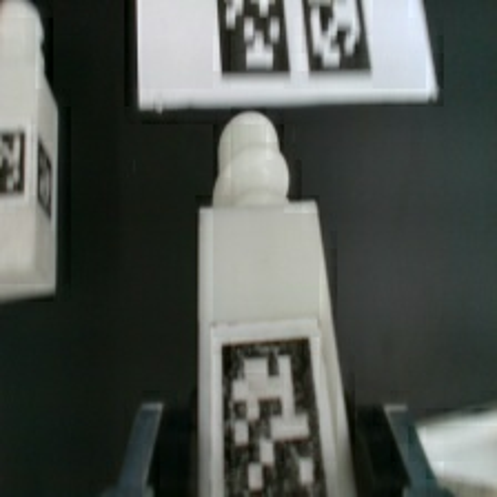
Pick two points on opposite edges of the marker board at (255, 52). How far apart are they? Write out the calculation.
Actual span ≈ 20.6 cm
Edge pixels: (139, 55), (430, 48)
Span in the image = √((430 - 139)² + (55 - 48)²) = 291 px
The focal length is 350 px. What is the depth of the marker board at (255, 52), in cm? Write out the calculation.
Distance from the camera = focal length × actual span / span in the image = 350 × 20.6 / 291 = 24.8 cm
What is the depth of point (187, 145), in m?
0.21
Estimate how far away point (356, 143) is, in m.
0.24
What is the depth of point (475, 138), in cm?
25.6
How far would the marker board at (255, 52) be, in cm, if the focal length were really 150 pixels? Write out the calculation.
Distance from the camera = focal length × actual span / span in the image = 150 × 20.6 / 291 = 10.6 cm
